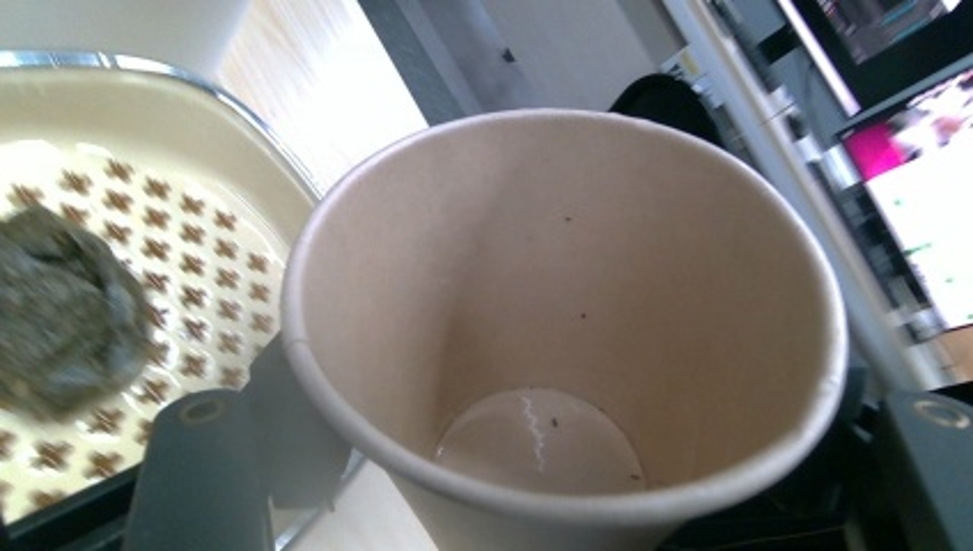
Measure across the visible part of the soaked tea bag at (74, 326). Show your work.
Physical span ≈ 4.8 cm
Edges: (74, 226), (74, 409)
Apparent span = 409 - 226 = 183 px
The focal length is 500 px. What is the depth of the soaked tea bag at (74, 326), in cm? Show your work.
Depth = focal length × physical span / apparent span = 500 × 4.8 / 183 = 13.1 cm
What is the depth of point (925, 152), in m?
1.250
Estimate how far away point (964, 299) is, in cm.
127.7
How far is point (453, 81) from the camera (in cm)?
167.9
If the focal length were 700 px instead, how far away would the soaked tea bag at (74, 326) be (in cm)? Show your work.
Depth = focal length × physical span / apparent span = 700 × 4.8 / 183 = 18.4 cm
